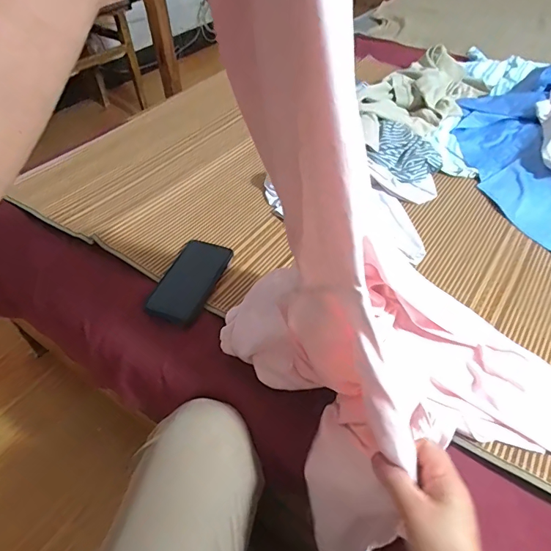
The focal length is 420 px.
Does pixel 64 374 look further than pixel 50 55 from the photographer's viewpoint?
Yes

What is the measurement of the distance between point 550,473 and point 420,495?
18.4 centimetres

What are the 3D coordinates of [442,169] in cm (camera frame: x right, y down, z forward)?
(34.0, -21.6, 86.1)

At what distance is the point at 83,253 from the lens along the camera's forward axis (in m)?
0.706

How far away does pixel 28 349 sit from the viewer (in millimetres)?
1103

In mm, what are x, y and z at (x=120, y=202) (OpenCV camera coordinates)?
(-290, -136, 789)

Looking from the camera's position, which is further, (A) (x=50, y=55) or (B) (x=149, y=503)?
(B) (x=149, y=503)

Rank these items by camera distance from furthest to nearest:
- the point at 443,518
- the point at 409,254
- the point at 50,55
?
the point at 409,254
the point at 443,518
the point at 50,55

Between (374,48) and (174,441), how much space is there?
137.0cm

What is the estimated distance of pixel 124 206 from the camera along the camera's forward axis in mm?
781

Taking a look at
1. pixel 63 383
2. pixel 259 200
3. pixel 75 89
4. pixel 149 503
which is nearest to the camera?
pixel 149 503

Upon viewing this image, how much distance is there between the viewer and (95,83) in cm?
213.8

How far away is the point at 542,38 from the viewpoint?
4.520 feet

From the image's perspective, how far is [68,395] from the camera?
3.312ft

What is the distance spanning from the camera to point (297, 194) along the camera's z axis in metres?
0.387

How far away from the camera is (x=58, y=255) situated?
2.412ft

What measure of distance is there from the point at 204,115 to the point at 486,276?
2.374 feet

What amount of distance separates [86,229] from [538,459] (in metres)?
0.712

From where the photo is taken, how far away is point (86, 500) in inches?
33.63

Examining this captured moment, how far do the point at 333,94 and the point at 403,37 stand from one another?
147.0 cm

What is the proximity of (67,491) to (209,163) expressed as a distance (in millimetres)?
739

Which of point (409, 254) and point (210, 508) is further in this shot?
point (409, 254)

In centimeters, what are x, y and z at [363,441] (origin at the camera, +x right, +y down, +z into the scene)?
(9.2, 17.2, 43.8)
